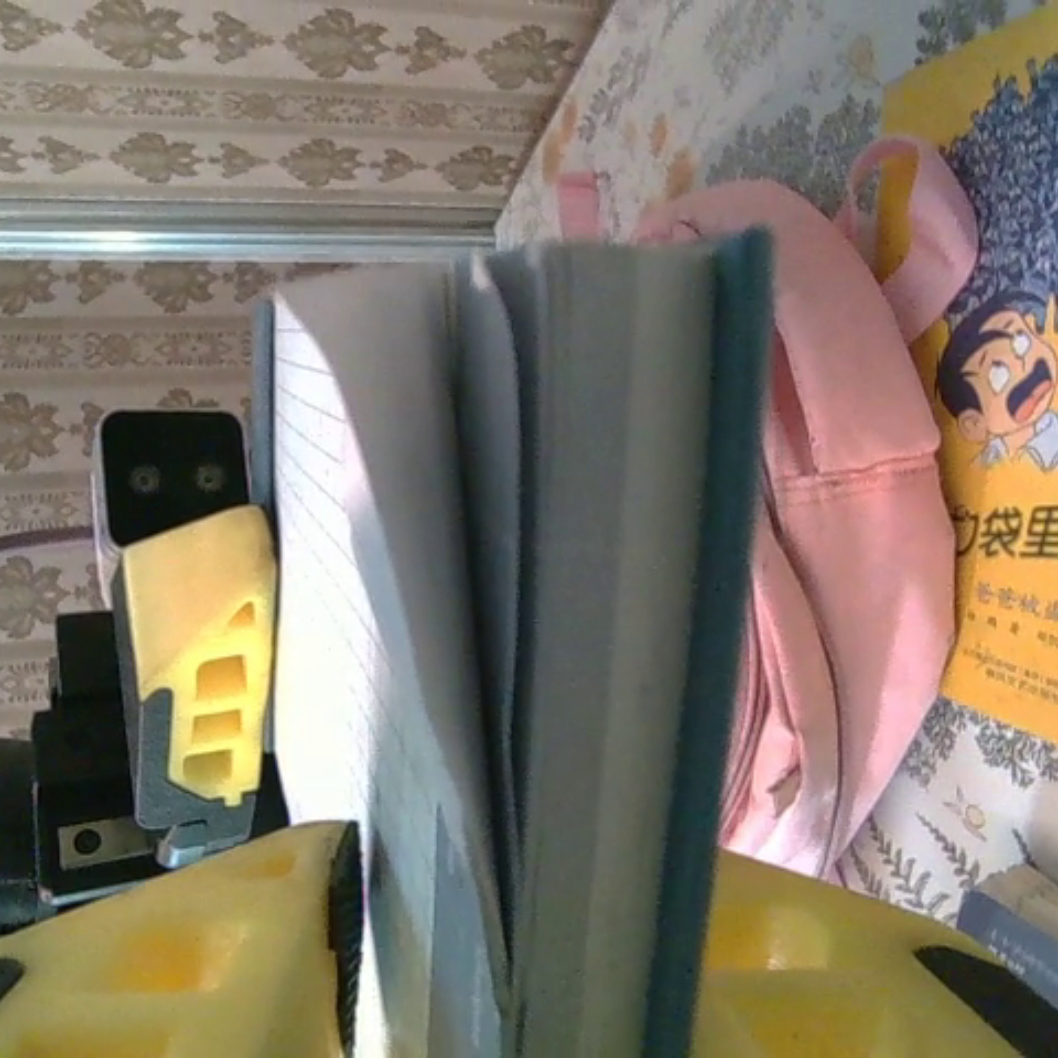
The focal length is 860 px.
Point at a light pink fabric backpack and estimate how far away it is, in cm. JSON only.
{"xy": [849, 638], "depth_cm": 27.6}
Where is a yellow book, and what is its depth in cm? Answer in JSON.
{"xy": [1034, 364], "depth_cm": 24.9}
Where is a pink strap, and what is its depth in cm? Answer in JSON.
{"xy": [937, 265], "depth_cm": 27.3}
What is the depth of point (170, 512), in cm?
24.5
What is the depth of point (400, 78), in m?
0.634
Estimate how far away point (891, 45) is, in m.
0.312
